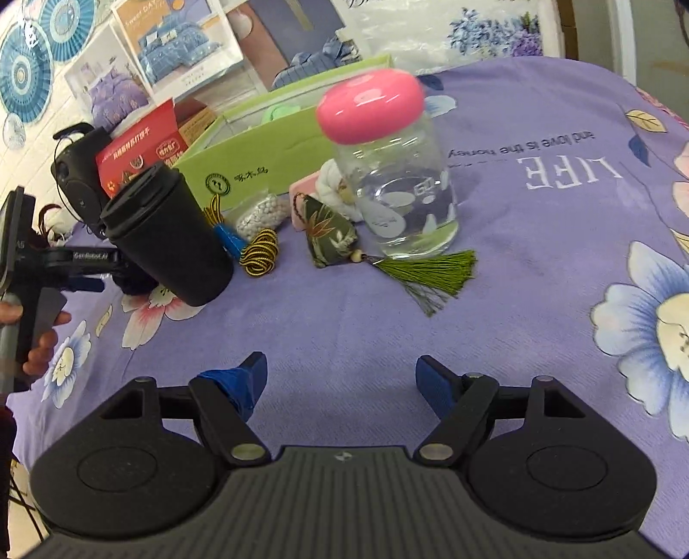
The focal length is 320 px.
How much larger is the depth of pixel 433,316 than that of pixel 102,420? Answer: 134 millimeters.
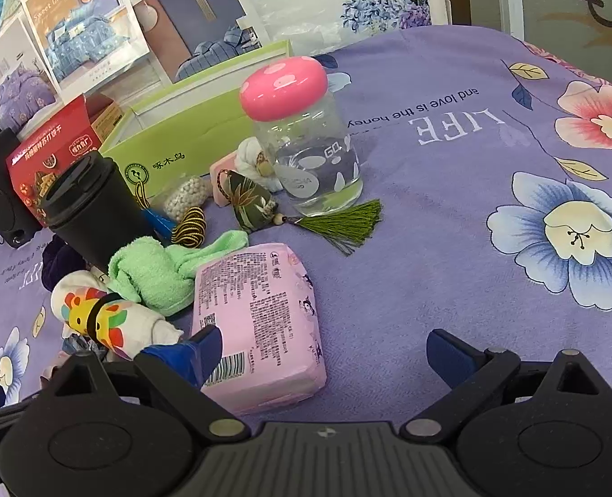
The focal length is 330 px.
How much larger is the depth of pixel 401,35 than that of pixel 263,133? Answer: 231 millimeters.
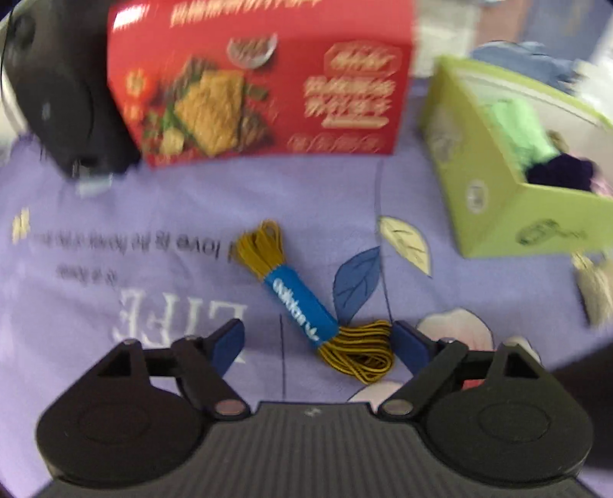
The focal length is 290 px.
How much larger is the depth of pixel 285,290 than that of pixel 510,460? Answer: 131 millimeters.
